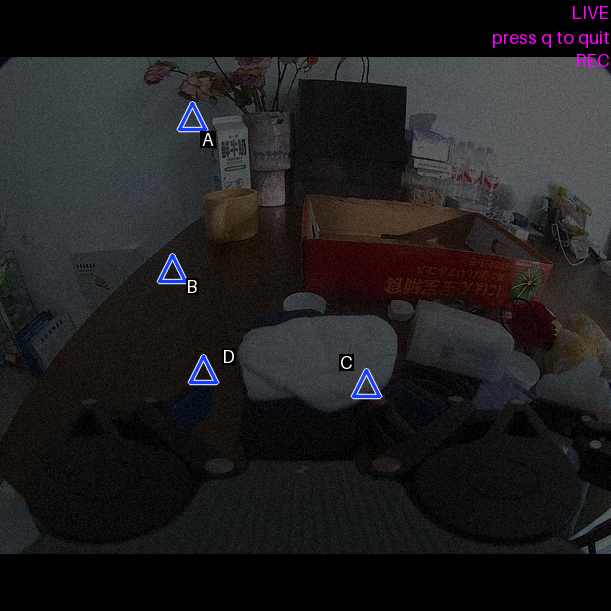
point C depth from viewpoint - 16.0 centimetres
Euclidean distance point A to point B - 56.4 centimetres
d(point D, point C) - 13.4 centimetres
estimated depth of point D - 22.3 centimetres
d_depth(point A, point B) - 24.3 centimetres
